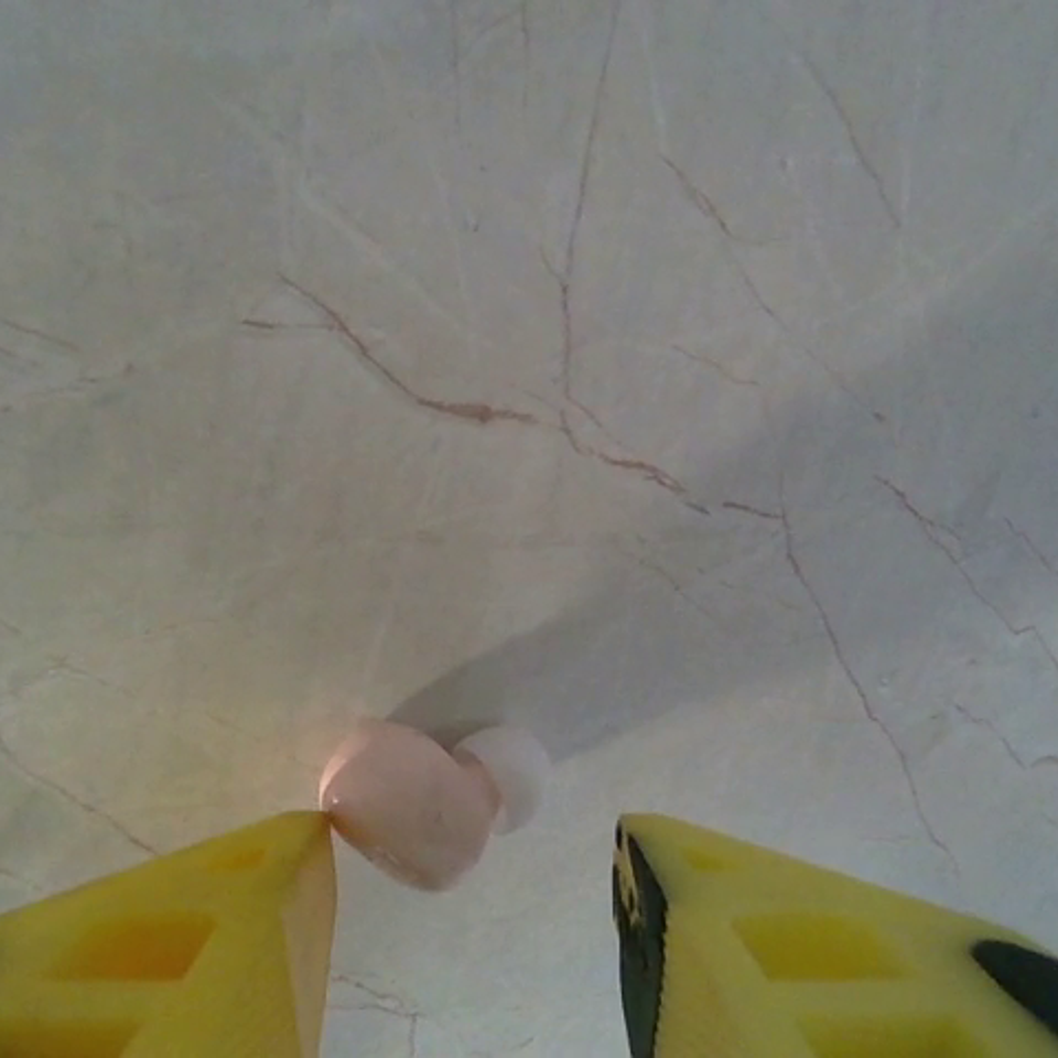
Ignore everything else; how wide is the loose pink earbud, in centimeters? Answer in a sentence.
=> The physical width of the loose pink earbud comes out to 1.6 centimetres.
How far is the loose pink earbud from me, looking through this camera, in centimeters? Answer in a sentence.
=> As far as I can tell, the loose pink earbud is 9.4 centimetres from the camera.
